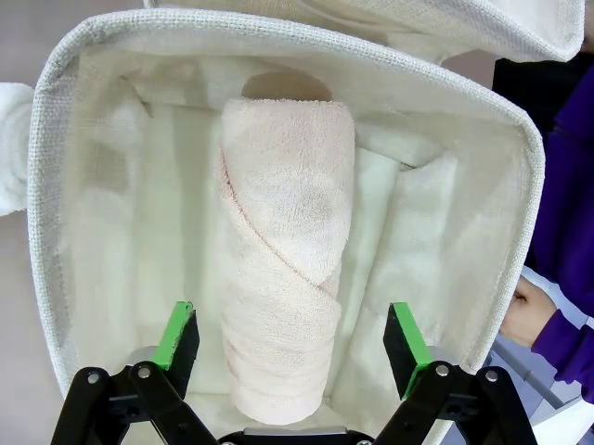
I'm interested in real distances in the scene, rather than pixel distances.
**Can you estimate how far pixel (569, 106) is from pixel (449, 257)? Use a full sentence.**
A string stretched from pixel (449, 257) to pixel (569, 106) would measure 11.9in.

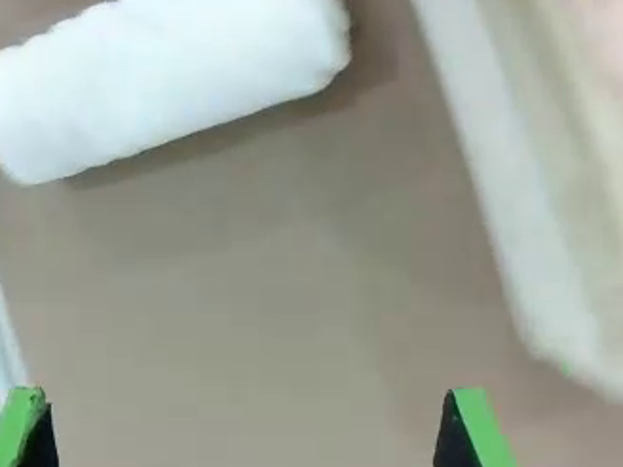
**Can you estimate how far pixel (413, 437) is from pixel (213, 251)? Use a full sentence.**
A string stretched from pixel (213, 251) to pixel (413, 437) would measure 6.4in.

